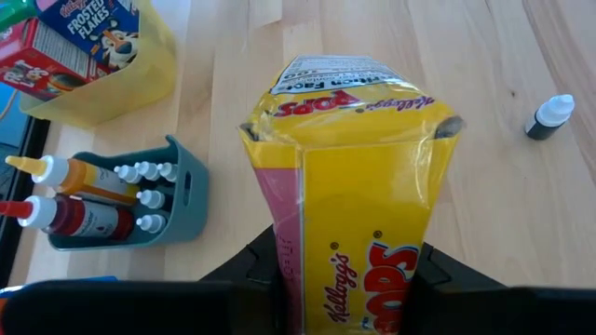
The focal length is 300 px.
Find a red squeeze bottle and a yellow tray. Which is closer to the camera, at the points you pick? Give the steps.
Red squeeze bottle: at (67, 217), depth: about 27.4 cm
Yellow tray: at (135, 87), depth: about 36.2 cm
Depths: 27.4 < 36.2
Closer: red squeeze bottle
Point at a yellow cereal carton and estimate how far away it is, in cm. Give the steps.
Pixel: (348, 135)
Edge pixels: (255, 172), (426, 224)
Apparent span = sqrt((426 - 255)^2 + (224 - 172)^2) = 179 px
Real span: about 3.4 cm
Depth = focal length * real span / apparent span = 300 * 3.4 / 179 = 5.7 cm
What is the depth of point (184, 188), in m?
0.277
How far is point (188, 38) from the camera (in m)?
0.411
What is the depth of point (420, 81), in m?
0.282
